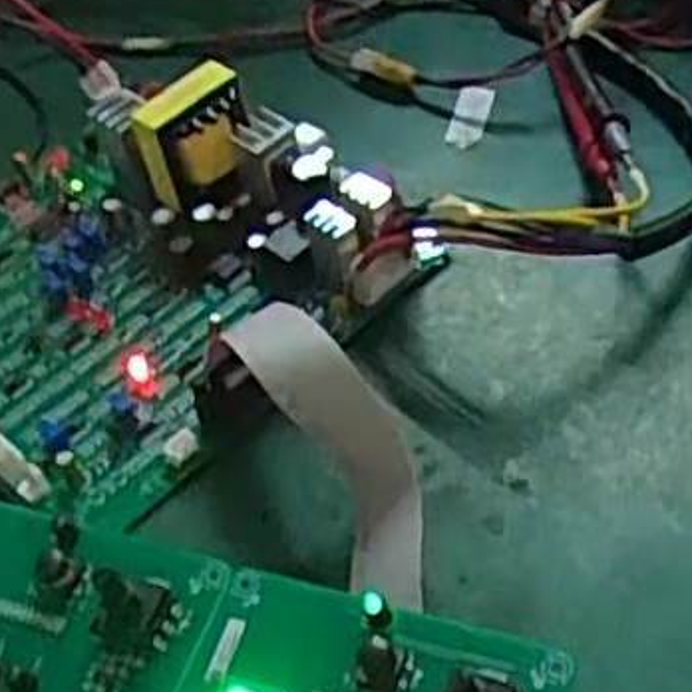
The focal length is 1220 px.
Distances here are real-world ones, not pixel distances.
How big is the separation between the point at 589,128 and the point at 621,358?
0.338 ft

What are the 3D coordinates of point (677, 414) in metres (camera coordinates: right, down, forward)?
(0.112, 0.023, 0.406)

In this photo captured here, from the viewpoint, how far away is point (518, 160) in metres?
0.509

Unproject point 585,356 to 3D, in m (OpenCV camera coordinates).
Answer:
(0.085, 0.004, 0.427)

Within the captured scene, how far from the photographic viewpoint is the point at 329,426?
14.77 inches

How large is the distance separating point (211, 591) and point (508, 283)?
0.541 ft

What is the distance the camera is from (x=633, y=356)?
0.424 meters

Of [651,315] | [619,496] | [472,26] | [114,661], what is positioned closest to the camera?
[114,661]

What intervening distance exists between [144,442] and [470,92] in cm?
20.7

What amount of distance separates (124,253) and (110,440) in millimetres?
90

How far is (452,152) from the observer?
513 mm

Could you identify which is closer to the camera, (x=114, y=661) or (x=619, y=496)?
(x=114, y=661)

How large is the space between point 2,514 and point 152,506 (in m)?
0.049

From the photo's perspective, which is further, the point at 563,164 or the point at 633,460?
the point at 563,164

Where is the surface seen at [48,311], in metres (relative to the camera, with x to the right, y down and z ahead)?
(-0.111, -0.013, 0.470)

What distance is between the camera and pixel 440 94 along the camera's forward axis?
52.6 cm

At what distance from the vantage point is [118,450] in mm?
426

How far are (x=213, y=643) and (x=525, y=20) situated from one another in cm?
33.2

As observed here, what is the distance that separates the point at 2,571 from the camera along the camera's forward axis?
37.4 cm

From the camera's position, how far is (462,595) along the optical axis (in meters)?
0.370

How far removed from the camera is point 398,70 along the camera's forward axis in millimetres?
538

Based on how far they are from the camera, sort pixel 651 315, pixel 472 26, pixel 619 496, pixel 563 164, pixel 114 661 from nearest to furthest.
pixel 114 661 < pixel 619 496 < pixel 651 315 < pixel 563 164 < pixel 472 26

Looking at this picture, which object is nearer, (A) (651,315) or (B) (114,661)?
(B) (114,661)
